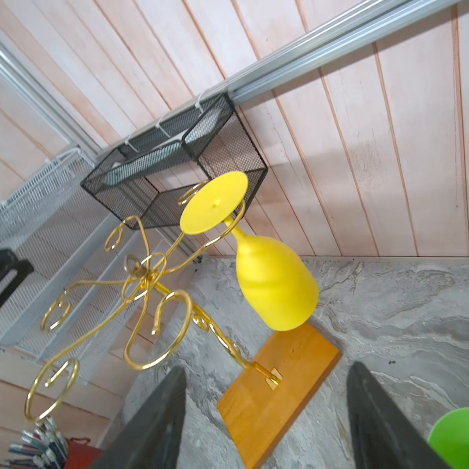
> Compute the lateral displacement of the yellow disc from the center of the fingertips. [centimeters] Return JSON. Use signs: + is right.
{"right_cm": -4.2}
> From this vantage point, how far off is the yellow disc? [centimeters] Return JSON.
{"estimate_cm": 24.2}
